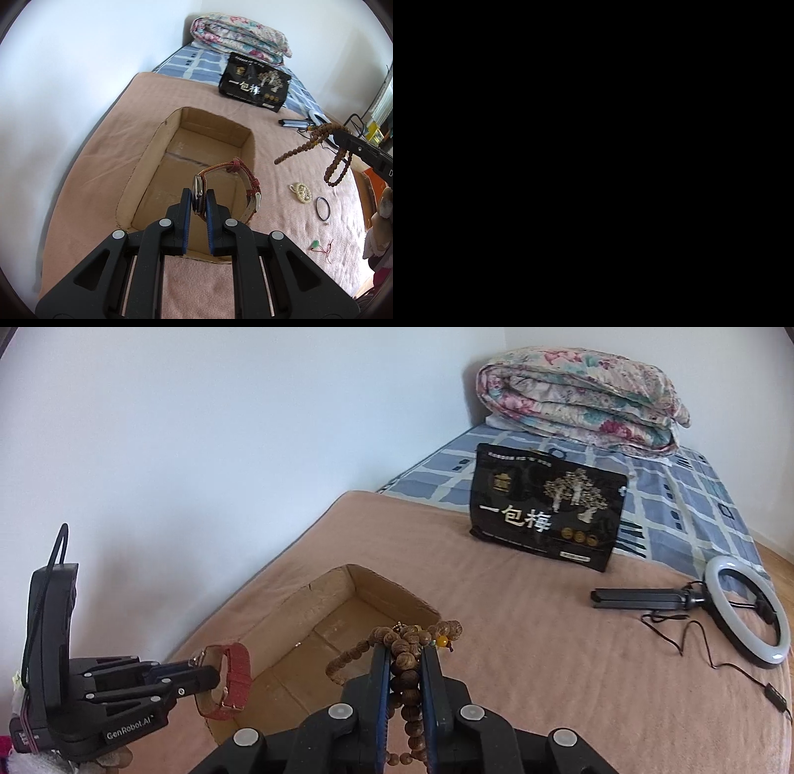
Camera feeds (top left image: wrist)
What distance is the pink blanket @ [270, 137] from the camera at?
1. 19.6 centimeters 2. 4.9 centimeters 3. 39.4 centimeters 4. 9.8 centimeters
3
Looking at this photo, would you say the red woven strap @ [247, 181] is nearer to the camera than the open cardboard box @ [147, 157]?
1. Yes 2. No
1
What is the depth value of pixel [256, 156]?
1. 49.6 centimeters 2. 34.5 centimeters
2
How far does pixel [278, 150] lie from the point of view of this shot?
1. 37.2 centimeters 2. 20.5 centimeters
1
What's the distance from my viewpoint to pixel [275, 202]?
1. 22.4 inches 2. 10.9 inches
2
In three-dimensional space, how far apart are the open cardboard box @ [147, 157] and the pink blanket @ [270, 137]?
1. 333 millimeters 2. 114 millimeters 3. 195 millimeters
1
